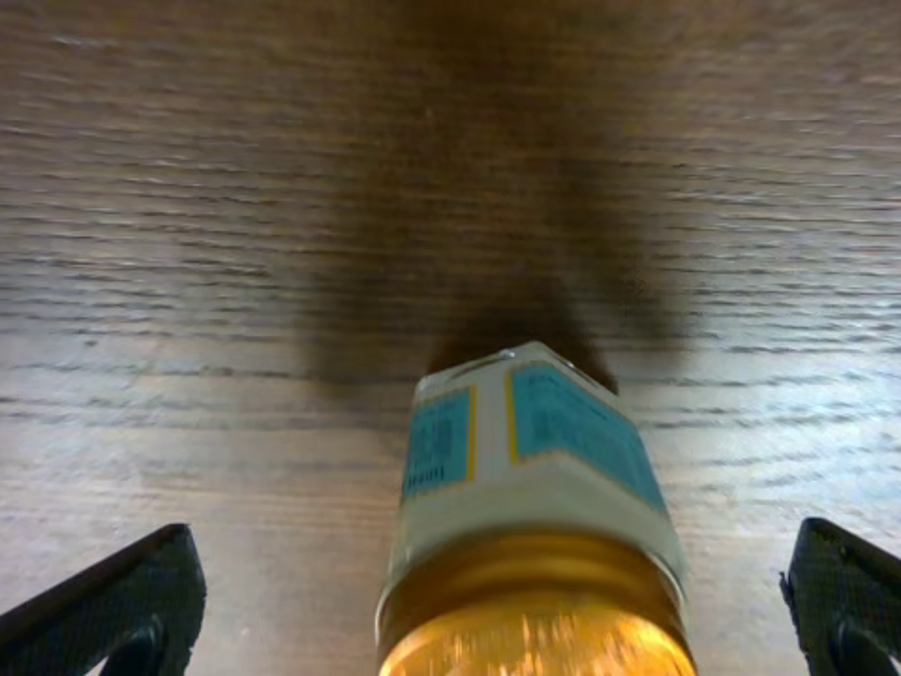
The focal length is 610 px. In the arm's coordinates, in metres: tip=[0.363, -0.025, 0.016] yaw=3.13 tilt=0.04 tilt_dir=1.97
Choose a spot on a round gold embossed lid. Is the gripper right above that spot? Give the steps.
Round gold embossed lid: pixel (530, 601)
Spot straight below the gripper: (495, 449)
Gap right in the image ≈ 0.004 m
Gap up in the image ≈ 0.020 m (measured parallel to the ground, though from here the point appears below the landing spot)
Image right, in the arm's axes = (cos(yaw), sin(yaw)) = (cos(3.13), sin(3.13)) = (-1.000, 0.012)
Image up, in the arm's axes = (-sin(yaw), cos(yaw)) = (-0.012, -1.000)
Move = gap right × image right + gap up × image up = 0.004 × (-1.000, 0.012) + 0.020 × (-0.012, -1.000) = (-0.004, -0.020) m
New position = tip + move = (0.363, -0.025) + (-0.004, -0.020) = (0.359, -0.045) m
Length of the move = √((-0.004)² + (-0.020)²) = 0.02040 m
Lined up (within 0.02 m)? 0.02040 ≥ 0.02, so no
